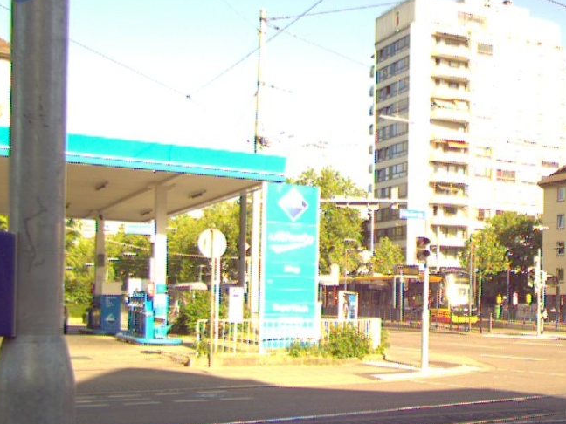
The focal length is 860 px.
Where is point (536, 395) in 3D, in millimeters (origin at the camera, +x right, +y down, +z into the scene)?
(3600, 2502, 11699)

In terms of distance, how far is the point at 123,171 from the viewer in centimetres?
2586

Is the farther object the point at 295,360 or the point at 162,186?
the point at 162,186

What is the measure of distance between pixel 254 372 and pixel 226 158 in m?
9.03

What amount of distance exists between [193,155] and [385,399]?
13576 millimetres

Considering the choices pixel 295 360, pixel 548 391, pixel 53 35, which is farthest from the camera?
pixel 295 360

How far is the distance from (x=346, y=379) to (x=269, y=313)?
386cm

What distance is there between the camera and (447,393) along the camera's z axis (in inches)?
467

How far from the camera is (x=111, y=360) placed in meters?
17.9

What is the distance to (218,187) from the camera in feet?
93.8

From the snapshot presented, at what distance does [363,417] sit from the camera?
31.5 ft

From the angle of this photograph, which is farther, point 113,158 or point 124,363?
point 113,158

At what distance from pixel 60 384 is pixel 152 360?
3.33m

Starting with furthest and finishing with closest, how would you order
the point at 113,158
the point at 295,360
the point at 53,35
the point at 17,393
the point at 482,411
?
the point at 113,158
the point at 295,360
the point at 17,393
the point at 482,411
the point at 53,35

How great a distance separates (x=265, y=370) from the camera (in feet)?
54.6

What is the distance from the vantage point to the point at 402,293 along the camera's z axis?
55.4 meters

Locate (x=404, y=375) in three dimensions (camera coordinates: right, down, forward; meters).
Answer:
(2.28, 2.95, 15.80)

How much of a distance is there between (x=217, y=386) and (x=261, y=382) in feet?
3.65

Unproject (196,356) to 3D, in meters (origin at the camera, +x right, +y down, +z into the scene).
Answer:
(-1.74, 2.89, 18.07)

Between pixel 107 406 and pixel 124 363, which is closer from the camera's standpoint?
pixel 107 406

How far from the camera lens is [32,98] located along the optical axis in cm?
174

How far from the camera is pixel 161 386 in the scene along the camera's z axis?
14258 mm

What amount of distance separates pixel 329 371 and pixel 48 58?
1516cm
